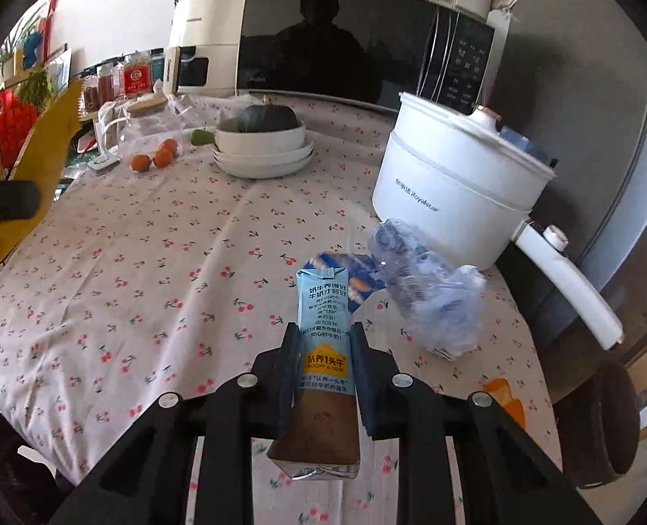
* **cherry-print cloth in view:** yes
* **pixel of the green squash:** <267, 118>
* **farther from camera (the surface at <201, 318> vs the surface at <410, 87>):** the surface at <410, 87>
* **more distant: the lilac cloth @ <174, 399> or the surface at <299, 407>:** not visible
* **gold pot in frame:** no
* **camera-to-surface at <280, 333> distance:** 21 centimeters
